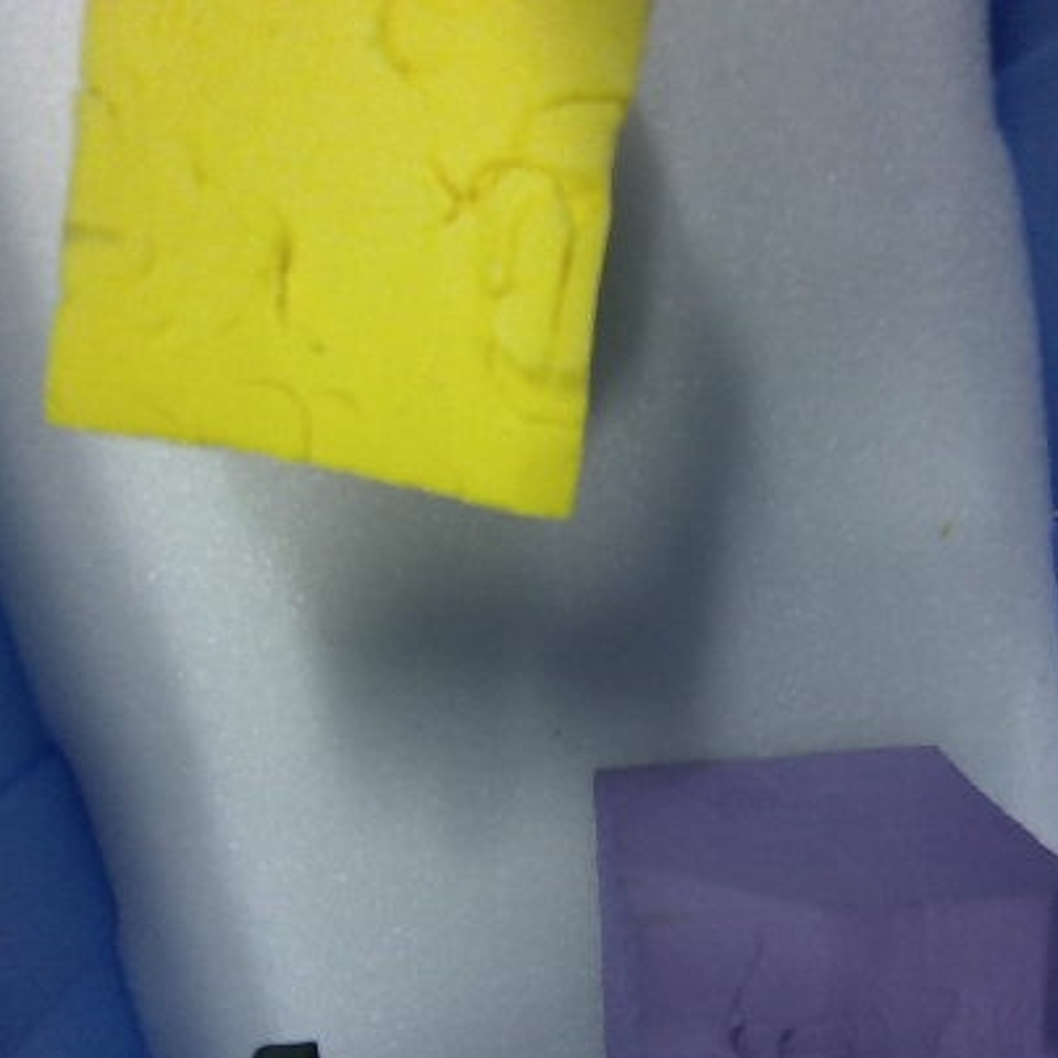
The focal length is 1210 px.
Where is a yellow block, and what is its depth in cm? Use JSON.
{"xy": [350, 237], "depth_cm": 13.1}
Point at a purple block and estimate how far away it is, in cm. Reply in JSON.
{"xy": [836, 1001], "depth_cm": 15.0}
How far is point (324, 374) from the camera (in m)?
0.134
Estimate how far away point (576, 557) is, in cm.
20.1
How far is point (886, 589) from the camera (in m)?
0.204
